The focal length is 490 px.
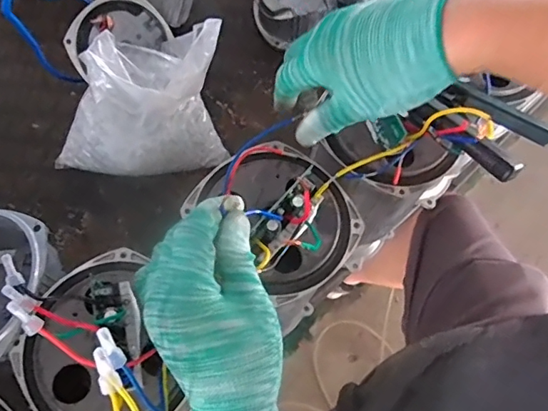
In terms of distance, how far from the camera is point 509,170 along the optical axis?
38.6 cm

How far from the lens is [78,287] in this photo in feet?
1.212

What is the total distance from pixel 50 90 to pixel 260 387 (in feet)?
1.964

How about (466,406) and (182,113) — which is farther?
(182,113)

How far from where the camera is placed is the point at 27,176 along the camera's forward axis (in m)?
0.656

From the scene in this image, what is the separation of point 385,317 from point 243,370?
1222mm

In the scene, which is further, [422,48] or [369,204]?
[369,204]

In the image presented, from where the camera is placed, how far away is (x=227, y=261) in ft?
1.008

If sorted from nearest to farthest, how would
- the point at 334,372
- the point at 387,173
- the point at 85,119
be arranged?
the point at 387,173 → the point at 85,119 → the point at 334,372

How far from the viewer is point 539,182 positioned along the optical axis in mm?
1812

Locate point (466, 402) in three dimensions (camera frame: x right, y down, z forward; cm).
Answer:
(12.1, 12.5, 31.7)

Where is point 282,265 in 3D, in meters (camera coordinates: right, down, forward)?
(0.006, 0.048, 0.386)

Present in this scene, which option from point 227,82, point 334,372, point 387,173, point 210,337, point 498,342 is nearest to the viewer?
point 210,337

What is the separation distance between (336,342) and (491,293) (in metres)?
0.828

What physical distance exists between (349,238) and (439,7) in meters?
0.185

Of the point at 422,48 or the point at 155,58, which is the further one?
the point at 155,58

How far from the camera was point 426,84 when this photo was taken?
32.1cm

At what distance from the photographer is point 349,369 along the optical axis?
4.556 feet

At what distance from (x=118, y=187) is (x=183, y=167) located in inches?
3.71

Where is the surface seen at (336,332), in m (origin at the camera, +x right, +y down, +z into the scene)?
(0.176, 0.364, 1.407)

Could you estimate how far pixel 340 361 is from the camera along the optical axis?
1385 millimetres

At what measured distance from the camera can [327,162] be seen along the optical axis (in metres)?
0.443

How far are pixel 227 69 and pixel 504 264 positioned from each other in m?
0.480
